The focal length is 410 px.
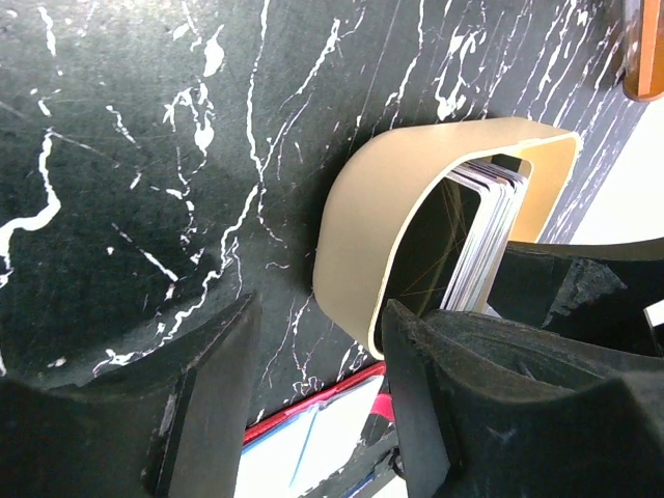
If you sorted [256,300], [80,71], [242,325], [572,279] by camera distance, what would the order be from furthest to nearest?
[572,279], [256,300], [242,325], [80,71]

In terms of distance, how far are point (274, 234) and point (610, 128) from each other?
0.483 m

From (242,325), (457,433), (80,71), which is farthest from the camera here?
(242,325)

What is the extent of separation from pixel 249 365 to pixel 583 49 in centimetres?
32.9

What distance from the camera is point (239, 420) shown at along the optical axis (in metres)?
0.115

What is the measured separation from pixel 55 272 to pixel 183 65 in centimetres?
6.5

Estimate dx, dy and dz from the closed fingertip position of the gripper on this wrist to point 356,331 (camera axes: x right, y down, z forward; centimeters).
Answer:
(1.5, 1.4, 1.9)

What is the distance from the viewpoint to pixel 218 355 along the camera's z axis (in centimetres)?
9.2

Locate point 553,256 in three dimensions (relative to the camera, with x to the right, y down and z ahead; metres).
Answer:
(0.102, 0.002, 0.180)

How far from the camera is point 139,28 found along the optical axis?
96mm

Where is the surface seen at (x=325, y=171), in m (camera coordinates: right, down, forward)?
(0.000, -0.032, 0.165)

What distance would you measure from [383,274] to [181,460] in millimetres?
93

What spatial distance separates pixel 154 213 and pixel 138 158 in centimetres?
1.8

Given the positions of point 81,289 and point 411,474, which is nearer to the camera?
point 411,474

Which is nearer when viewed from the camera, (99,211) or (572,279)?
(99,211)

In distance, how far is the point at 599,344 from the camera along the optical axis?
0.606ft

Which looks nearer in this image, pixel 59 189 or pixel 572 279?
pixel 59 189

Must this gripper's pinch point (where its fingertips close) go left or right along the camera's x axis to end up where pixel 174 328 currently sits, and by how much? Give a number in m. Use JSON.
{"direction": "left", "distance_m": 0.053}

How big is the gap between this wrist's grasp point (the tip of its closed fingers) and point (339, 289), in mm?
19

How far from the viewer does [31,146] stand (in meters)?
0.092

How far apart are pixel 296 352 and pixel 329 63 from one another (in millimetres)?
142

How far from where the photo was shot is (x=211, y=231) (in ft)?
0.458

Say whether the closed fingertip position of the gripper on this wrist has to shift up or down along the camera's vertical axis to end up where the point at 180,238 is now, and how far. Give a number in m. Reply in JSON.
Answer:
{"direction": "up", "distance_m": 0.023}

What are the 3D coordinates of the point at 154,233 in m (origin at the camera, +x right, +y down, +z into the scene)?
(-0.052, -0.006, 0.125)

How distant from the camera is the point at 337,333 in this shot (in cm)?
23.9

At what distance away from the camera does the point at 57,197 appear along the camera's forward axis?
101mm

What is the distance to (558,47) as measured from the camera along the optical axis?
0.265 m
